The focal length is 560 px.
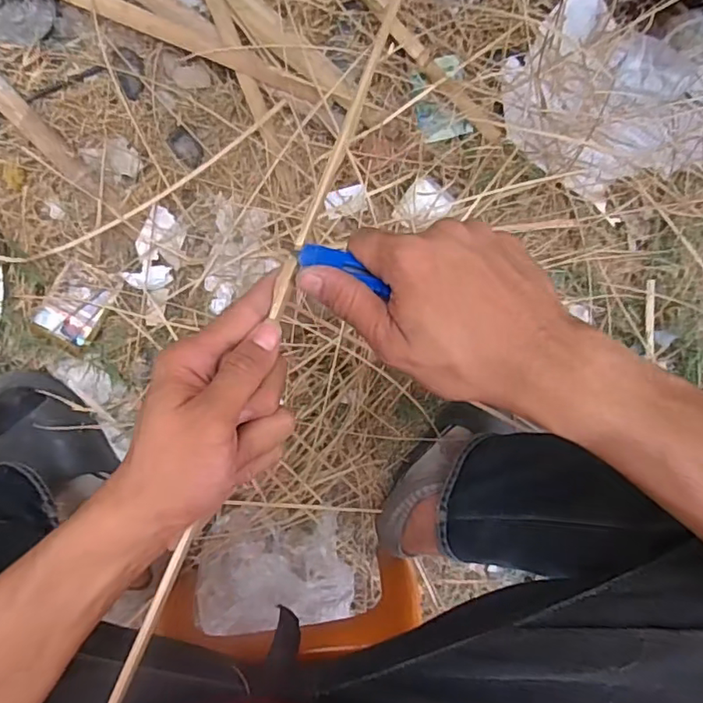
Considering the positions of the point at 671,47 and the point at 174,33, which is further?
the point at 671,47

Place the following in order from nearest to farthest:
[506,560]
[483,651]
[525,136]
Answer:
[483,651] < [506,560] < [525,136]

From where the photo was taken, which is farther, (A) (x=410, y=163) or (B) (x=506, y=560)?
(A) (x=410, y=163)

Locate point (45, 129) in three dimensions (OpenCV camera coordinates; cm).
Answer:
(-35.4, -25.5, 63.8)

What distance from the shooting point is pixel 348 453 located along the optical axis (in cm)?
71.3

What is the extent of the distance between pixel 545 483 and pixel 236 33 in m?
0.590

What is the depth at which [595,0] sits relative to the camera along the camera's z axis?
0.696m

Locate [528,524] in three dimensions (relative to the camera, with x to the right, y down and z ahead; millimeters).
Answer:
(160, 158, 518)

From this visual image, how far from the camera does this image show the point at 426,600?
2.477 ft

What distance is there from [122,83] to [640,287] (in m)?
0.683

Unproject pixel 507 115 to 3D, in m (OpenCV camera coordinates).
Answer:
(0.191, -0.290, 0.705)

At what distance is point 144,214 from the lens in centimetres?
66.6

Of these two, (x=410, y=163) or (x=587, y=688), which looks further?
(x=410, y=163)

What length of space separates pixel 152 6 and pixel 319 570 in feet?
2.323

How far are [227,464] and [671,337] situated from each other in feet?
2.143

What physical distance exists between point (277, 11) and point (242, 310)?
500 millimetres

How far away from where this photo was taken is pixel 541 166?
2.331 feet

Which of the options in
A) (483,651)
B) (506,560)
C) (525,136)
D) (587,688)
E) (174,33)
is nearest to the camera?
(587,688)

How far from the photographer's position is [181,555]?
295 millimetres

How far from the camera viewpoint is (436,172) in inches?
27.34

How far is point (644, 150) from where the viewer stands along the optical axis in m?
0.706

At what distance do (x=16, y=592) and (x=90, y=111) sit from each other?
575mm

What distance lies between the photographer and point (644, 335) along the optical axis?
0.725 meters
